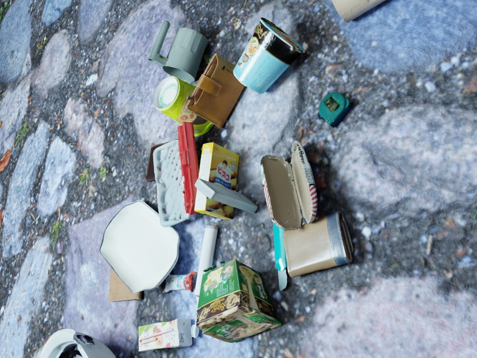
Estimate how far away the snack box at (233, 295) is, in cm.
80.8
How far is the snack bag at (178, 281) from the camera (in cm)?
95.5
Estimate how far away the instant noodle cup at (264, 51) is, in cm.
91.5
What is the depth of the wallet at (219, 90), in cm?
97.1
